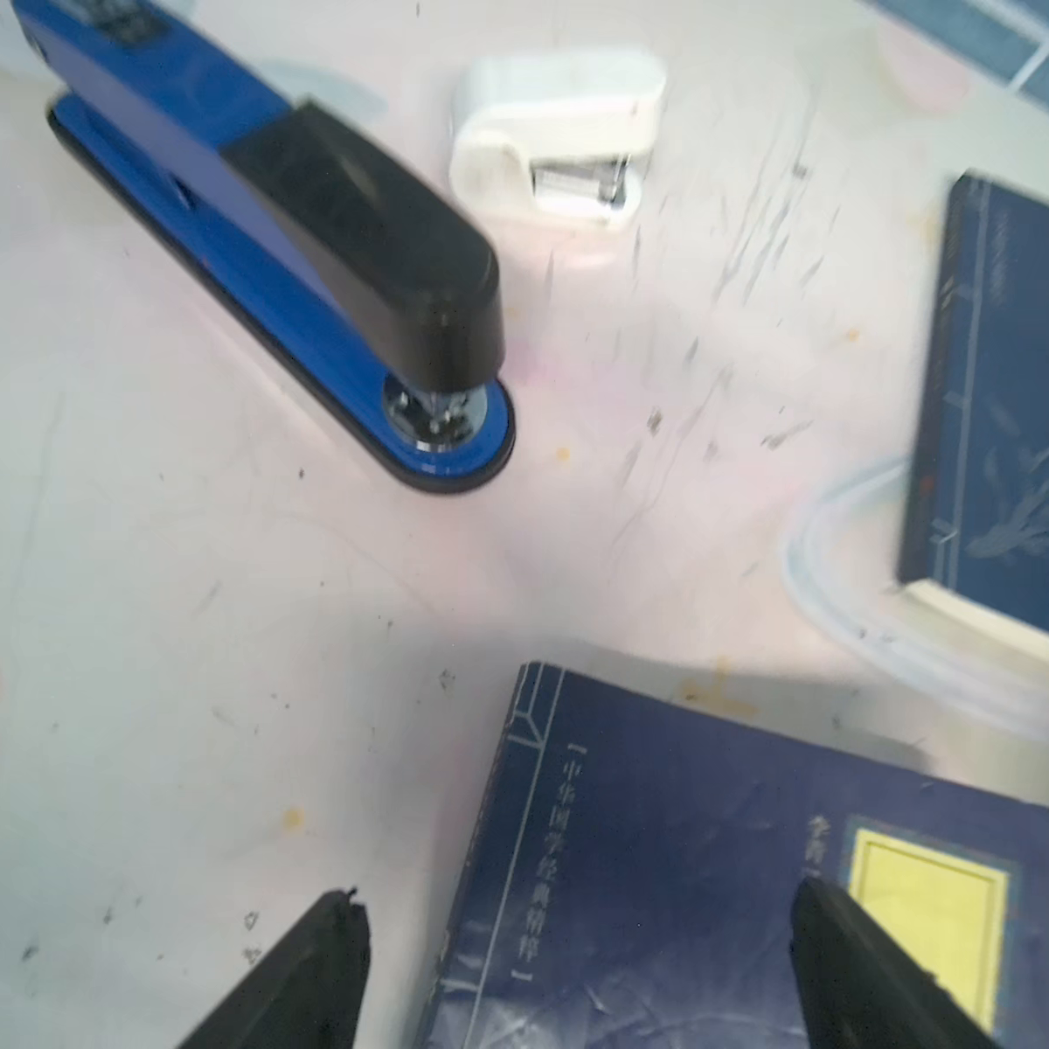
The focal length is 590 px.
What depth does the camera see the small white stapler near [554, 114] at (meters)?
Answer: Its depth is about 0.168 m.
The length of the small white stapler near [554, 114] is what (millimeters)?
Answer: I make the small white stapler near [554, 114] about 59 mm.
